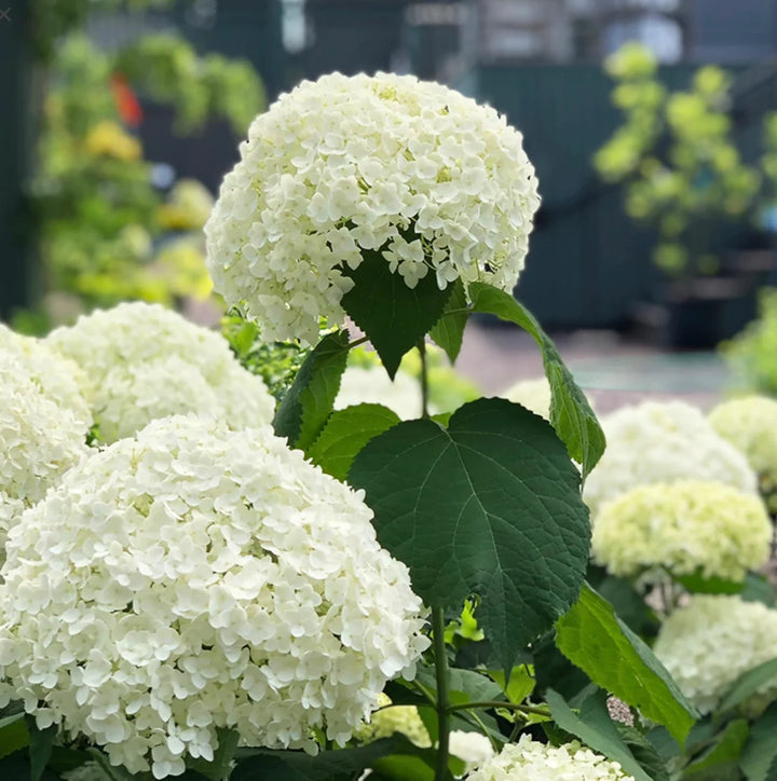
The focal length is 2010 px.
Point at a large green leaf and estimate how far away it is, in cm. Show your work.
Pixel: (482, 516)
Opposite edges: (405, 423), (562, 613)
Size in pixels = sqrt((562 - 405)^2 + (613 - 423)^2) = 246 px
Actual size ≈ 14.5 cm
Depth = focal length * actual size / size in pixels = 2010 * 14.5 / 246 = 118.5 cm
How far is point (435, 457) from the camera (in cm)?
118.6
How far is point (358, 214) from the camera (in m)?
1.181
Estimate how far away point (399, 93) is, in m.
1.196
